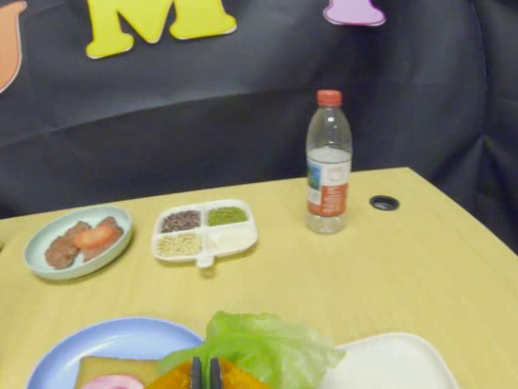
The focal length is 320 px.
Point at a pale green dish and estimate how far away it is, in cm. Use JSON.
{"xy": [76, 242], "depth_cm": 49.8}
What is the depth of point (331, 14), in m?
0.55
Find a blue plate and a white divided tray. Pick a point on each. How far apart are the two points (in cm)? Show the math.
Blue plate: at (71, 356), depth ≈ 28.8 cm
White divided tray: at (206, 232), depth ≈ 48.8 cm
Offset across the image ≈ 20.4 cm
Depth offset = 48.8 - 28.8 = 20.0 cm
Distance = √(offset across the image² + depth offset²) = √(20.4² + 20.0²) = 28.6 cm
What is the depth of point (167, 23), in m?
0.57
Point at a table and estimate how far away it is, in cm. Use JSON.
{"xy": [465, 267], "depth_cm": 33.5}
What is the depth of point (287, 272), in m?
0.40
